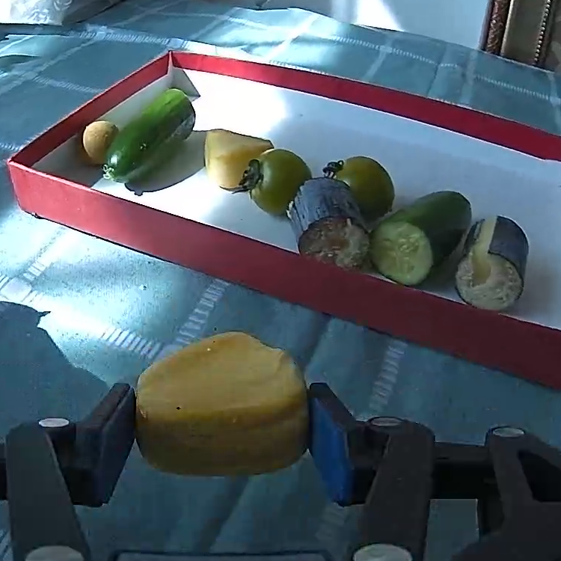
- To move the box @ (509, 167) away from the middle of the image, do I slide it left or right?
A. right
B. left
- A
- Sliding the box @ (509, 167) straight sideways out of the frame, which way is the shorter trip, right or left?
A. left
B. right
- B
- A tight bounding box around the tomato @ (271, 180) must grow to also include the whole cucumber @ (164, 126). Which side edge has to be pushed outward, the left or right one?
A. left
B. right
- A
- Suppose the whole cucumber @ (164, 126) and the tomato @ (271, 180) swapped positions. From the camera's view, which side of the tomato @ (271, 180) would the whole cucumber @ (164, 126) sit on, left or right?
A. left
B. right
- B
